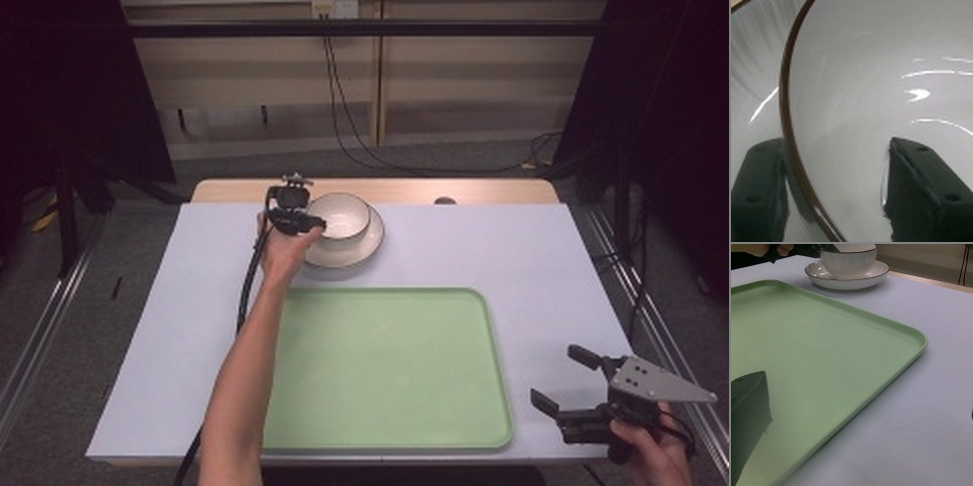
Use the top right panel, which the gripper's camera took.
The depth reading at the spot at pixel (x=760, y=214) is 7 cm.
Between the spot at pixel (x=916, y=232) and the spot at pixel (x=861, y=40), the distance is 6 cm.
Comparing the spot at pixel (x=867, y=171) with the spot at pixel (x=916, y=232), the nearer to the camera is the spot at pixel (x=916, y=232).
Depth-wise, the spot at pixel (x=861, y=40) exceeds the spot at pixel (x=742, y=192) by 4 cm.
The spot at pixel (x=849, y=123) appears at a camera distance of 13 cm.
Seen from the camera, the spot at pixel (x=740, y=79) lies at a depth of 14 cm.
